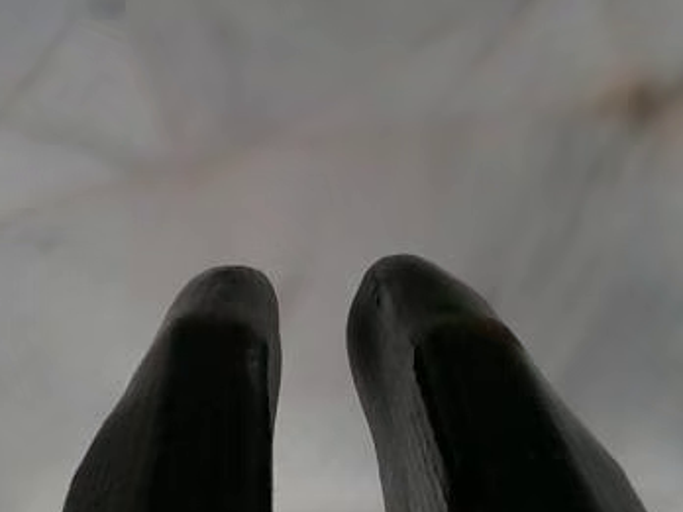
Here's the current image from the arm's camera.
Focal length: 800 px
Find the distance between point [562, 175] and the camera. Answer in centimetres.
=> 67.6 cm
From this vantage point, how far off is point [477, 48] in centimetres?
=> 71.4 cm
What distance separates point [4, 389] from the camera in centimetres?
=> 74.4 cm
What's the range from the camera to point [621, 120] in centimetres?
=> 67.5 cm
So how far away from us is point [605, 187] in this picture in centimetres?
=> 67.2 cm
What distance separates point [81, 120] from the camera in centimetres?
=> 75.7 cm
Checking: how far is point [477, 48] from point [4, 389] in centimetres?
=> 54.1 cm
